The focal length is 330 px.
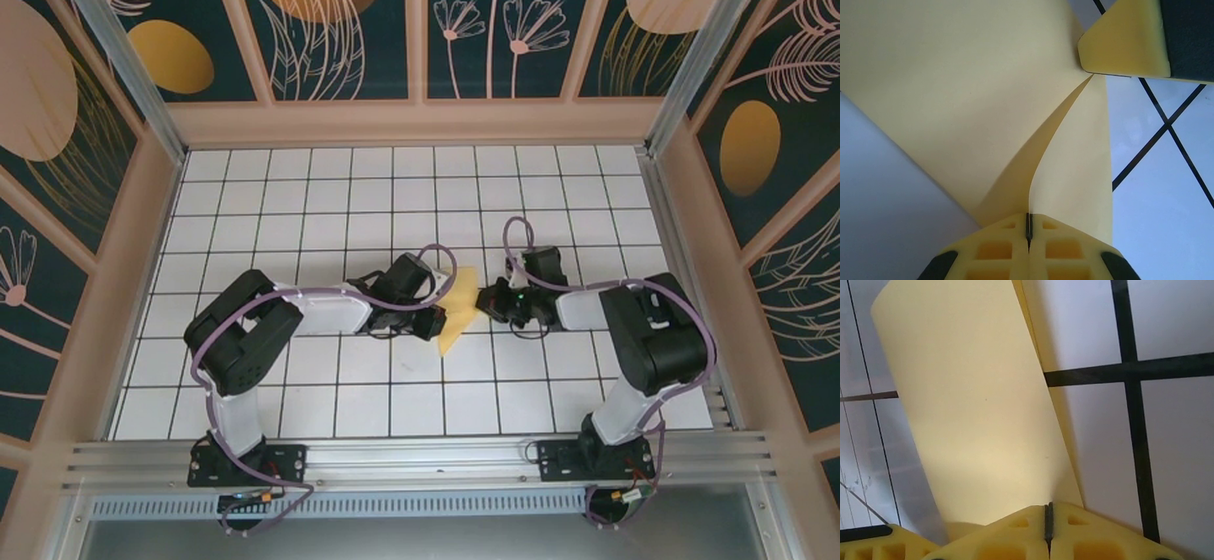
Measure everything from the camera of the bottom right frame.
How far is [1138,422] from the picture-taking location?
0.069 metres

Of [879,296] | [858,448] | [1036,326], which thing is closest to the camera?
[1036,326]

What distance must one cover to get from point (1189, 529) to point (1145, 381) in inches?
1.21

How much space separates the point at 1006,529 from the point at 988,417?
1.63 inches

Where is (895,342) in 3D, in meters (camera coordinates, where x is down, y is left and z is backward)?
(-0.034, 0.057, -0.146)

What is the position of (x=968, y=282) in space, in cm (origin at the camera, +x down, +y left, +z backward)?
(-4.1, 1.7, -9.7)

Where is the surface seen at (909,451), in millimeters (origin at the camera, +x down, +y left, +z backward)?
(17, 65, -189)

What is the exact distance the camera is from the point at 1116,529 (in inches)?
2.94

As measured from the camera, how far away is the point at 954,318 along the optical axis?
0.351ft

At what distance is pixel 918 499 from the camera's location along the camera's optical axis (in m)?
0.195

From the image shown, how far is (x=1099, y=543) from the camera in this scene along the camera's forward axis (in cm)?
7.1

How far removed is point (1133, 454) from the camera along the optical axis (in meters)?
0.072

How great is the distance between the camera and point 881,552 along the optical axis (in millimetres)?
152

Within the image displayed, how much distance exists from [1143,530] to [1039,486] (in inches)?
1.31

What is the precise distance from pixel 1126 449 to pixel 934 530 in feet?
0.475

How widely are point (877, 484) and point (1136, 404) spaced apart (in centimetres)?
24.8

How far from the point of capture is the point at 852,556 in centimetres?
14.9

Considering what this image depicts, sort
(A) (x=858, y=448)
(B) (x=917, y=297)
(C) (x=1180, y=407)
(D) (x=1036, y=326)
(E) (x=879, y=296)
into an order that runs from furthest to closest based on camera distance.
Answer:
(A) (x=858, y=448) → (E) (x=879, y=296) → (B) (x=917, y=297) → (D) (x=1036, y=326) → (C) (x=1180, y=407)

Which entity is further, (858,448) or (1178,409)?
(858,448)

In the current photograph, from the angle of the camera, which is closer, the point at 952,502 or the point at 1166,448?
the point at 1166,448

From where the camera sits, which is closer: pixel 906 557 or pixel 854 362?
pixel 906 557

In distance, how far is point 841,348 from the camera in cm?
26.4
